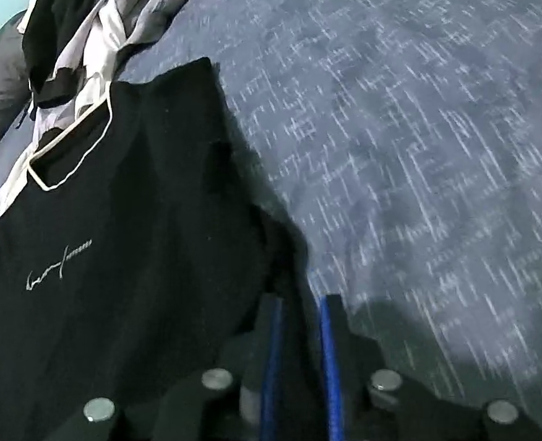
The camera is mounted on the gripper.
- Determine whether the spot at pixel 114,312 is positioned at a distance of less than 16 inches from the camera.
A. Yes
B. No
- A
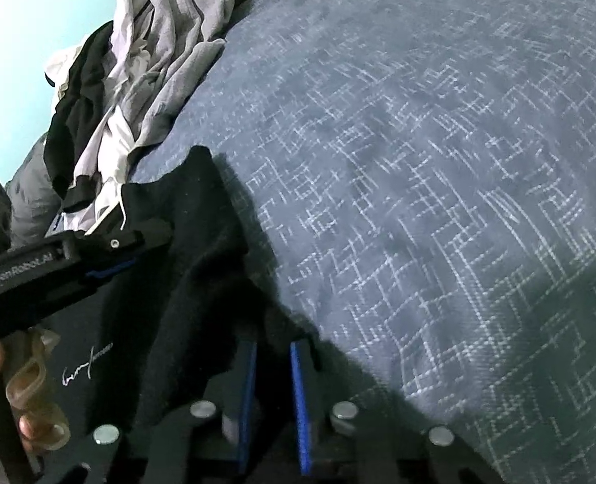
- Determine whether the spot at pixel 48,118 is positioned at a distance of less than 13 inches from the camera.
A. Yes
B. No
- B
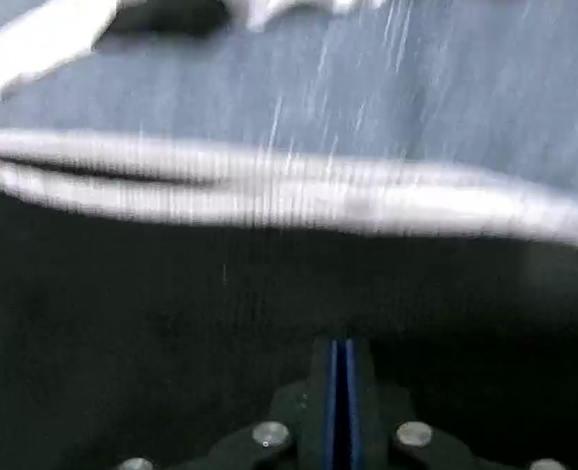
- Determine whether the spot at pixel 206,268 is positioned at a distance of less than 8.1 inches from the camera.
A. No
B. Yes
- B
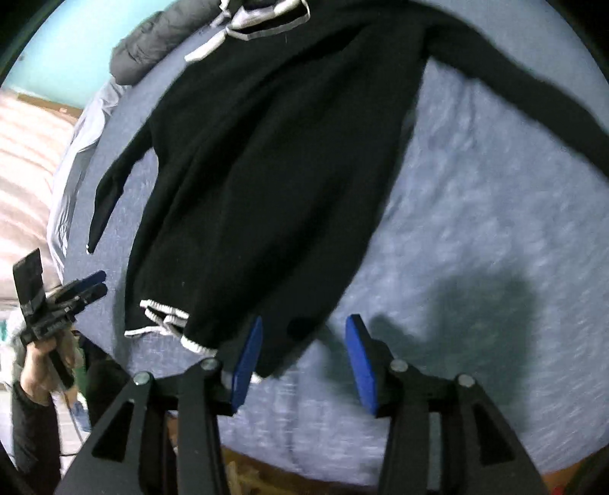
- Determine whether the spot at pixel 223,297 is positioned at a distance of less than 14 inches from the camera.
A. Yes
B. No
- A
